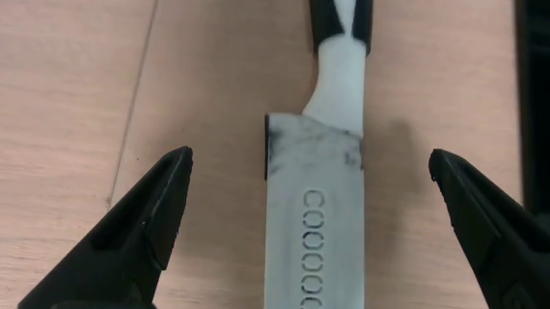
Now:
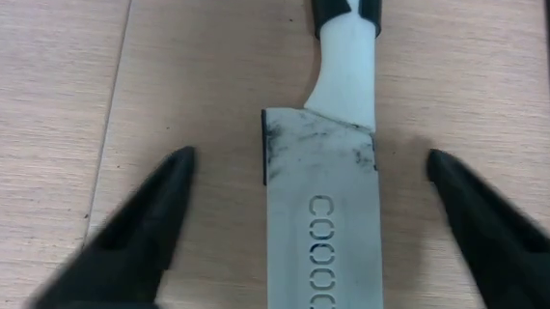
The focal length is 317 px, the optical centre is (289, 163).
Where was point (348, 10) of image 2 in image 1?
[342, 31]
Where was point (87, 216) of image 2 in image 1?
[109, 202]
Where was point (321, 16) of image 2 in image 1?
[319, 36]
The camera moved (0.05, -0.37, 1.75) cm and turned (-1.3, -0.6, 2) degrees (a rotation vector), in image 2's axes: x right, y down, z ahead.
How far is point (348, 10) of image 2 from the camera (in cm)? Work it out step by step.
Match in image 1: (342, 31)
Lens distortion: small
Without the rotation = (342, 31) rotated by (1.3, 0.6, -2) degrees = (341, 20)
Disparity in y = 20 - 10 = 10 px
Pixels from centre = 20 - 163 = -143 px
Depth = (focal length * move down - pixels from centre * move ahead) / disparity = (317 * (-0.37) - (-143) * 1.75) / 10 = (-117.29 - (-250.25)) / 10 = 132.96 / 10 = 13.3 cm
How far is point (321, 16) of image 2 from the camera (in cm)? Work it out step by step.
Match in image 1: (319, 36)
Lens distortion: small
Without the rotation = (319, 36) rotated by (1.3, 0.6, -2) degrees = (318, 26)
Disparity in y = 26 - 16 = 10 px
Pixels from centre = 26 - 163 = -137 px
Depth = (focal length * move down - pixels from centre * move ahead) / disparity = (317 * (-0.37) - (-137) * 1.75) / 10 = (-117.29 - (-239.75)) / 10 = 122.46 / 10 = 12.2 cm
